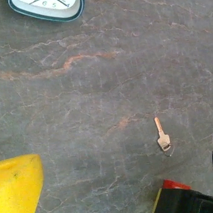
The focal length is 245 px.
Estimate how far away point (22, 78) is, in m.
0.286
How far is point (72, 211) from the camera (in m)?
0.288
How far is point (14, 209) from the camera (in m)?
0.075
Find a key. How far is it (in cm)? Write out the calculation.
Position in the image: (162, 137)
Endpoints: (158, 118), (166, 151)
Size in pixels = √((166 - 158)² + (151 - 118)²) = 34 px
Actual size ≈ 5.2 cm
Distance from the camera = focal length · actual size / size in pixels = 245 · 5.2 / 34 = 37.5 cm
